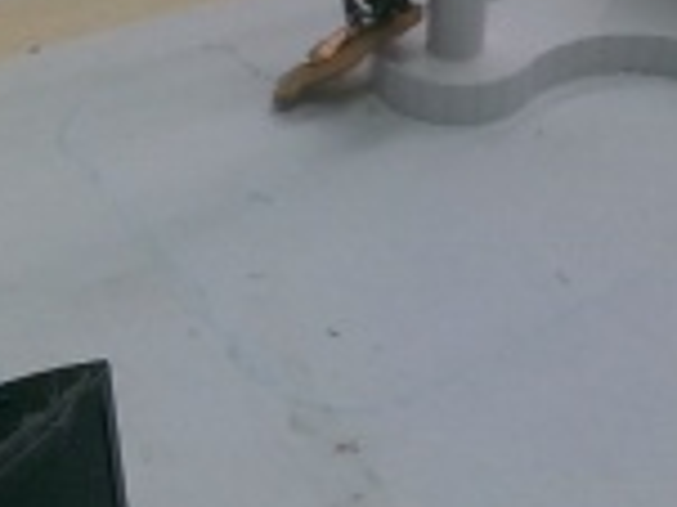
(1) Is the spot at <464, 379> set back farther from the camera than the spot at <100, 60>? Answer yes or no.
Solution: No
(2) Does the camera see the spot at <96, 235> from a shorter distance than the spot at <634, 83>? Answer yes or no.
Solution: Yes
(3) For this image, determine the depth of the spot at <217, 316>. Reply in plain English.
Solution: Roughly 0.268 m.
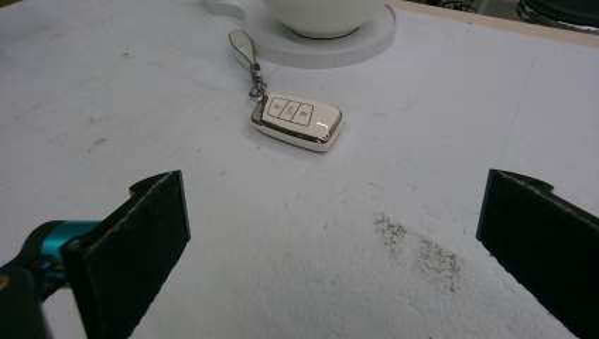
(4) Is the spot at <465, 23> set back farther from the camera than the spot at <295, 211>? Answer yes or no.
Solution: Yes
(5) Does the camera see the spot at <204, 266> from a shorter distance than the spot at <455, 168>? Answer yes or no.
Solution: Yes
(6) For this image, determine the depth of the spot at <322, 297>. Reply in plain English.
Solution: Roughly 0.150 m.
